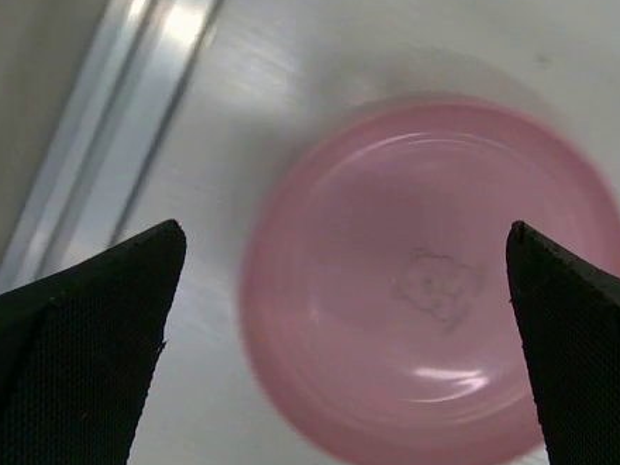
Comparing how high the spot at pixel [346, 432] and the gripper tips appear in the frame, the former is lower.
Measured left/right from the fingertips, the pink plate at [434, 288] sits 4.4 centimeters to the right.
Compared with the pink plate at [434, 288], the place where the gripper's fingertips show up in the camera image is higher.
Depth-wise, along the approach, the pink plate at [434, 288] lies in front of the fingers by 5.7 centimeters.
